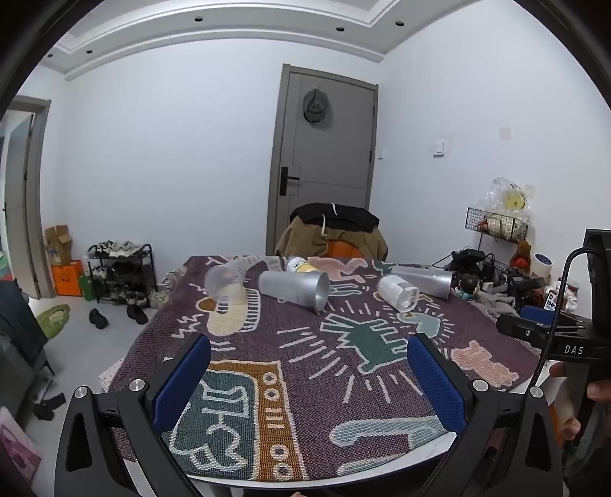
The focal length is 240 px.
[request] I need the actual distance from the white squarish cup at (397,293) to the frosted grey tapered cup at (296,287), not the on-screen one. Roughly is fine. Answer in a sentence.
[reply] A string stretched from the white squarish cup at (397,293) to the frosted grey tapered cup at (296,287) would measure 230 millimetres.
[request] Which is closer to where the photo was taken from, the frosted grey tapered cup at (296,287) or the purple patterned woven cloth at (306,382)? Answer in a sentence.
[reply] Of the frosted grey tapered cup at (296,287) and the purple patterned woven cloth at (306,382), the shallower in depth is the purple patterned woven cloth.
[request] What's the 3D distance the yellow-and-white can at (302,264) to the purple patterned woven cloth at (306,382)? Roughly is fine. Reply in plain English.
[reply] Straight-line distance, the yellow-and-white can at (302,264) to the purple patterned woven cloth at (306,382): 344 millimetres.
